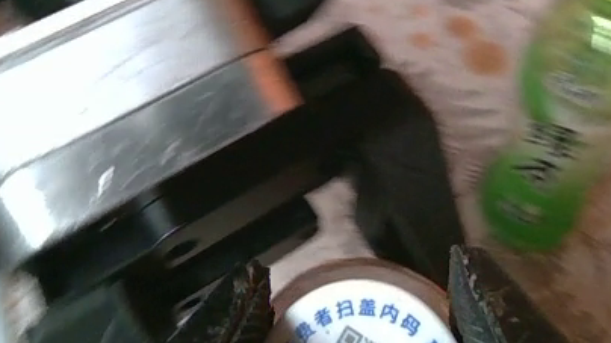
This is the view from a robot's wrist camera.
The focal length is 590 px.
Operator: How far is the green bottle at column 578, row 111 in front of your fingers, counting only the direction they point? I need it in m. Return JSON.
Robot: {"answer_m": 0.167}
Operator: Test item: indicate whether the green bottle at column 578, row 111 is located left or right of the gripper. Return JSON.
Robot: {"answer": "right"}
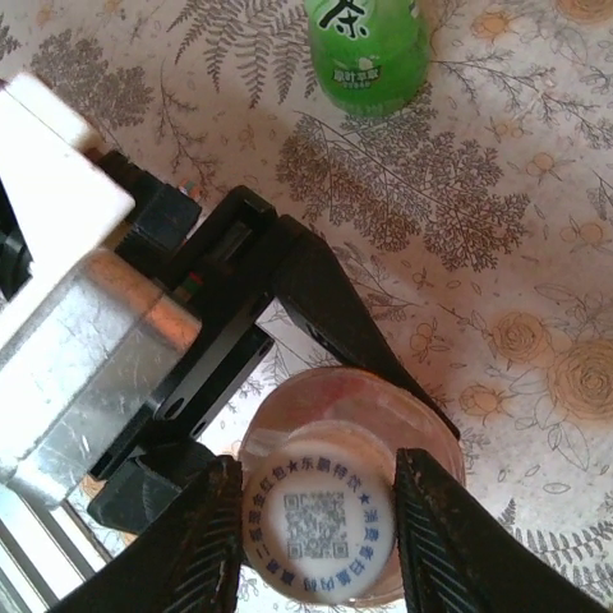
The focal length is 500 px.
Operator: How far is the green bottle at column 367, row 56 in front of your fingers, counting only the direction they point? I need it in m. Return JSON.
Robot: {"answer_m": 0.207}
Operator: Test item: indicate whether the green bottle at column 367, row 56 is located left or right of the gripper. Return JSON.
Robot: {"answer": "right"}
